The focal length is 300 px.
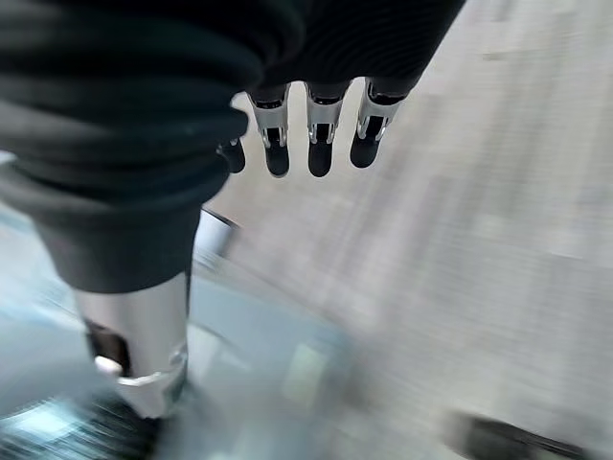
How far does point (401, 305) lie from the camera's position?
0.611 metres

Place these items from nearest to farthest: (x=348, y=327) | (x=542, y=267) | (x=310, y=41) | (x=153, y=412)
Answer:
(x=310, y=41) → (x=153, y=412) → (x=542, y=267) → (x=348, y=327)

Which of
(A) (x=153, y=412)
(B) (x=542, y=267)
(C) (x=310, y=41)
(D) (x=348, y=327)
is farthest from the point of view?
(D) (x=348, y=327)

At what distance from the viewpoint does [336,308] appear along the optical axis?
0.694 metres

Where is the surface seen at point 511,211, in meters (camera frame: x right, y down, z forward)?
(0.408, -0.059, 0.563)

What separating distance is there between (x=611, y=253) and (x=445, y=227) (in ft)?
0.799

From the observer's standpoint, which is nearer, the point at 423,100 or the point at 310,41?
the point at 310,41

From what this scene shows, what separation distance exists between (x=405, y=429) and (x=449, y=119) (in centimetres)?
66.1

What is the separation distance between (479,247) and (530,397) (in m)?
0.253

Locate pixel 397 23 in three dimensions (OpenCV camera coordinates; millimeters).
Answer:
(26, -54, 75)

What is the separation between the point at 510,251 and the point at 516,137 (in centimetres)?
24.4

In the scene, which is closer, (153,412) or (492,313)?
(153,412)

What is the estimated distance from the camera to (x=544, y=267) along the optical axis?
50.4cm

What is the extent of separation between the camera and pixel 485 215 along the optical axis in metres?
0.586

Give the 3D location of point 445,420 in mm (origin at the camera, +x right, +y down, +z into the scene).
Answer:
(255, 294, 502)

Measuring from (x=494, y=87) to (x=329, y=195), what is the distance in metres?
0.438

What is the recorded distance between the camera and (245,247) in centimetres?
96.2

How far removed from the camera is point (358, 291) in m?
0.678

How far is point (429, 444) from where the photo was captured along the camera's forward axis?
50.3 centimetres

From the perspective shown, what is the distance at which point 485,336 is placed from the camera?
51.4 cm

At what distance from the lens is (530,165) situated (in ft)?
1.886

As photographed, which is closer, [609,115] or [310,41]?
[310,41]

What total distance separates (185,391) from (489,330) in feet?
1.600
